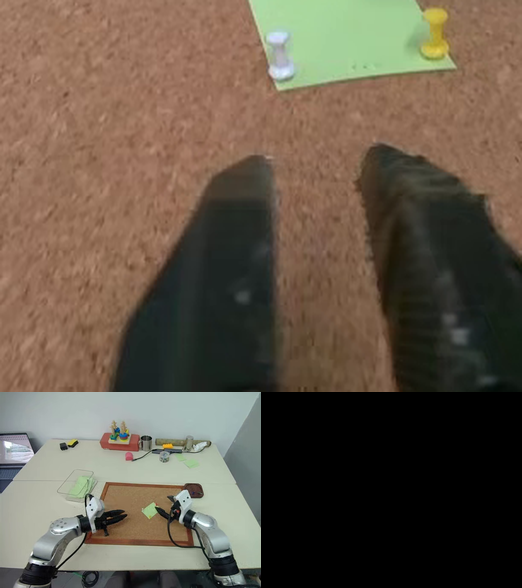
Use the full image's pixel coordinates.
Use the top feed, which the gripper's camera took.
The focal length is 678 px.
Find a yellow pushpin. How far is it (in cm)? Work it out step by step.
Location: (437, 29)
Edges: (434, 7), (434, 60)
Apparent size = 60 - 7 = 53 px
True size ≈ 1.5 cm
Distance from the camera = focal length · true size / apparent size = 678 · 1.5 / 53 = 19.2 cm
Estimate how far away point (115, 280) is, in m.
0.140
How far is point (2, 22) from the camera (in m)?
0.193
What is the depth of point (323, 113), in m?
0.174
